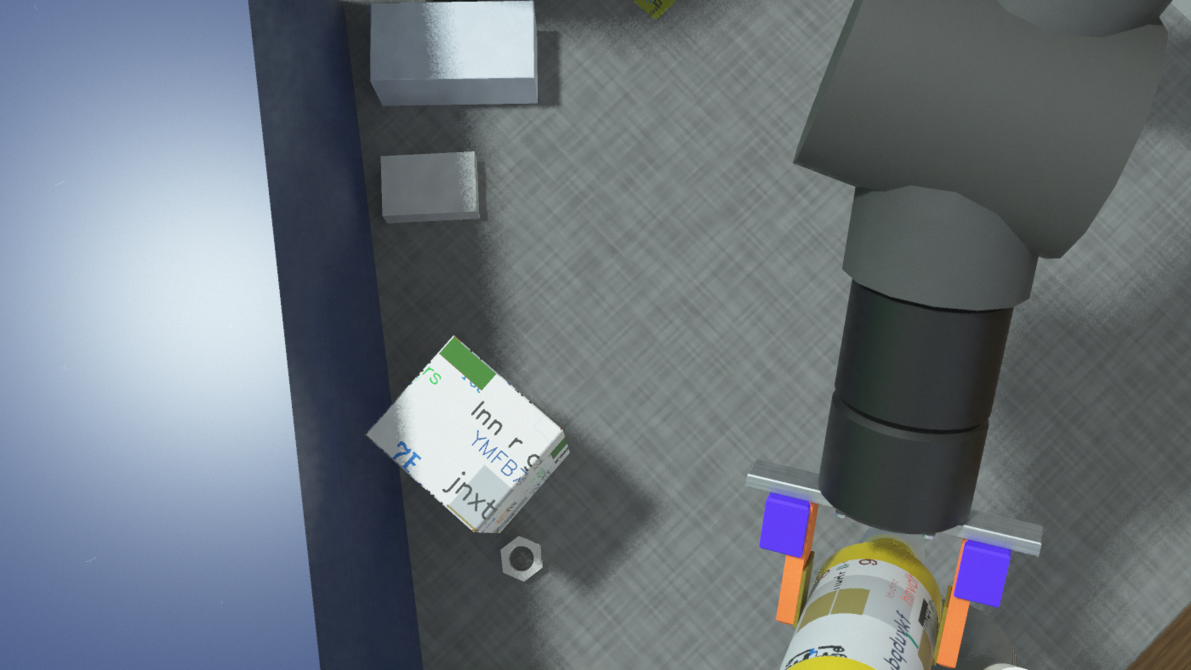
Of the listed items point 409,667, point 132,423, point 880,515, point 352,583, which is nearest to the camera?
point 880,515

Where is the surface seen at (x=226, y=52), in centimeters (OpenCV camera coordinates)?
(-16.8, -12.9, 60.2)

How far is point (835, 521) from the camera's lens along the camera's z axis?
0.88m

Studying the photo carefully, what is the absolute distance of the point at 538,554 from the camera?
86.1 cm

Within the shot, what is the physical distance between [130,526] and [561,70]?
47.9cm

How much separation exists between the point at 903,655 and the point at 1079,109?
0.21 m

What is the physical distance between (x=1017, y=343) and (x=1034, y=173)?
486mm

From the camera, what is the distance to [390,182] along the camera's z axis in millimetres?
891

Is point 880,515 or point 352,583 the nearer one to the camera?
point 880,515

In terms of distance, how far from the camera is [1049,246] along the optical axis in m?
0.46

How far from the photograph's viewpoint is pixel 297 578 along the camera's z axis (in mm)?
566

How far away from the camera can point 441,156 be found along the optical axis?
89.4cm

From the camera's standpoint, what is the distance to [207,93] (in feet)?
1.97

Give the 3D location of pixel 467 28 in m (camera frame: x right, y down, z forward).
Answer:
(-0.085, -0.203, 0.874)

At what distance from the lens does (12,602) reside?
1.853ft

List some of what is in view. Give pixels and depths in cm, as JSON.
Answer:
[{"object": "nut", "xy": [508, 564], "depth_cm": 86.0}]

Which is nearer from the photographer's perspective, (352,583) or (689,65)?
(352,583)

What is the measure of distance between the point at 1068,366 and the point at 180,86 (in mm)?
603
